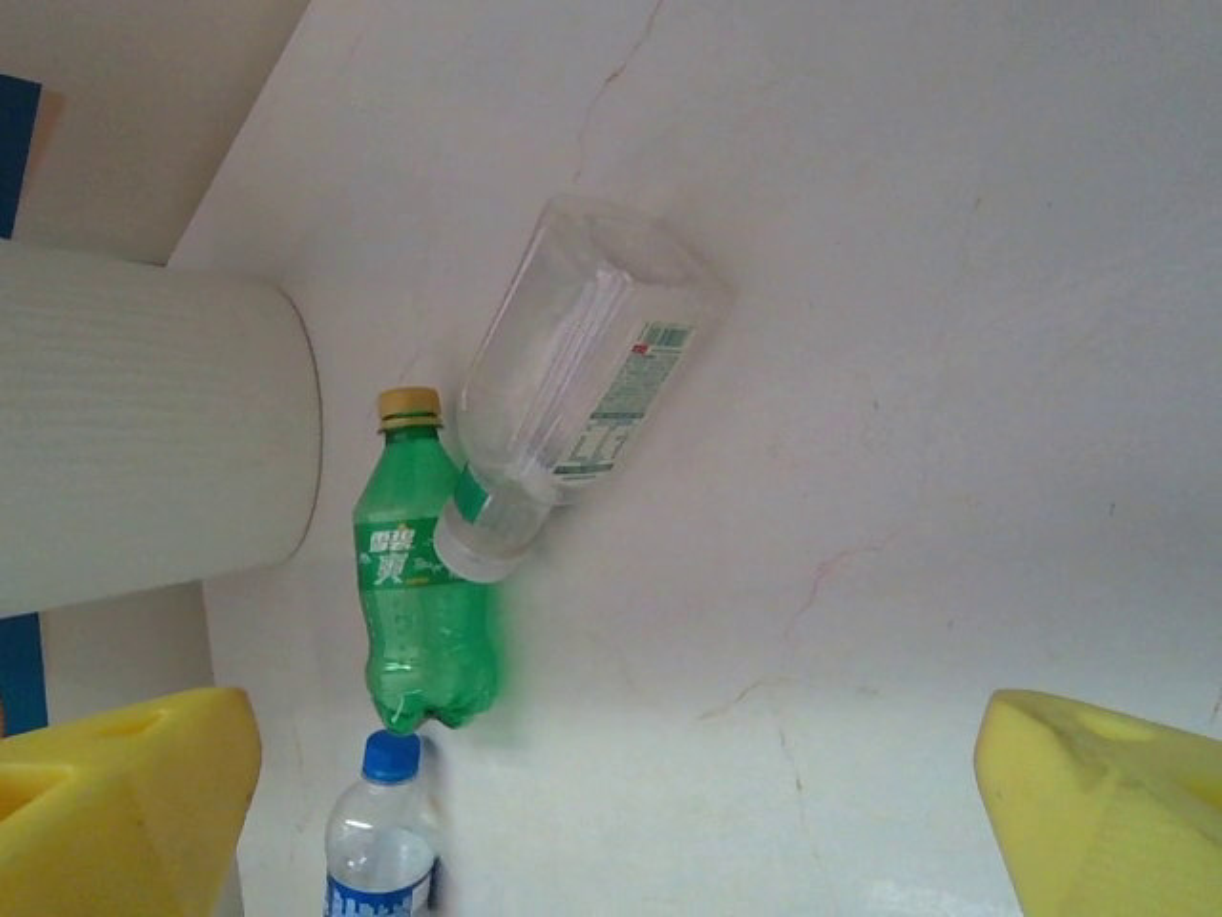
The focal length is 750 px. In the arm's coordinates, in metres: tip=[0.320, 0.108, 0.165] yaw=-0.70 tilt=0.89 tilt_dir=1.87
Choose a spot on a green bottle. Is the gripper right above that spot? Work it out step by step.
Green bottle: at (424, 593)
Where the gripper would land: (1026, 572)
Offset right in the picture ≈ -0.236 m
Offset up in the picture ≈ -0.035 m
Picture right, in the arm's axes = (cos(yaw), sin(yaw)) = (cos(-0.70), sin(-0.70)) = (0.765, -0.644)
Picture up, in the arm's axes = (-sin(yaw), cos(yaw)) = (0.644, 0.765)
Move = offset right × picture right + offset up × picture up = -0.236 × (0.765, -0.644) + (-0.035) × (0.644, 0.765) = (-0.203, 0.125) m
Goal = tip + move = (0.320, 0.108) + (-0.203, 0.125) = (0.117, 0.233) m
Length of the move = √((-0.203)² + 0.125²) = 0.238 m
Lined up (within 0.02 m)? 0.238 ≥ 0.02, so no
